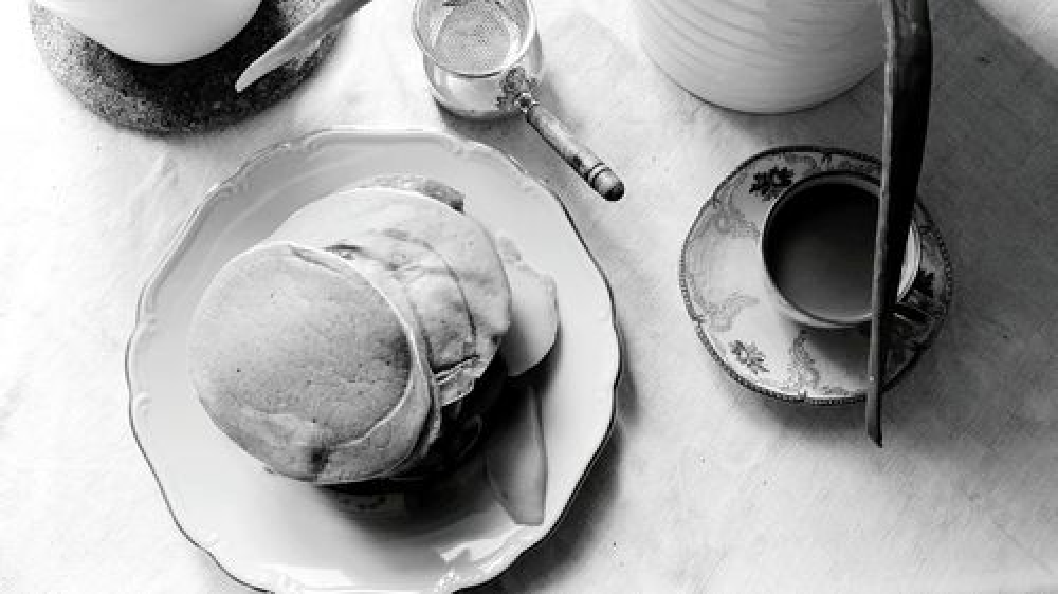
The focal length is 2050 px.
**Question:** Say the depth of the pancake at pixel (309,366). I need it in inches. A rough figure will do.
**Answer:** 39 in.

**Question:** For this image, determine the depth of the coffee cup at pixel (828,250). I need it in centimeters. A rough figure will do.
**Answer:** 104 cm.

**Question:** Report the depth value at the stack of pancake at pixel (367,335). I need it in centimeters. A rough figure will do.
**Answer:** 97 cm.

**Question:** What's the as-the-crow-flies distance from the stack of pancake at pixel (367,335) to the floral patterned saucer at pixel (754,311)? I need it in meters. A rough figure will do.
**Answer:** 0.21 m.

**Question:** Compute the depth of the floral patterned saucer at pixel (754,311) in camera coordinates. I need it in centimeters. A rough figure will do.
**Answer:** 105 cm.

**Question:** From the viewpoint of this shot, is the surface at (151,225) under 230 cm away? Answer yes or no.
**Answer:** Yes.

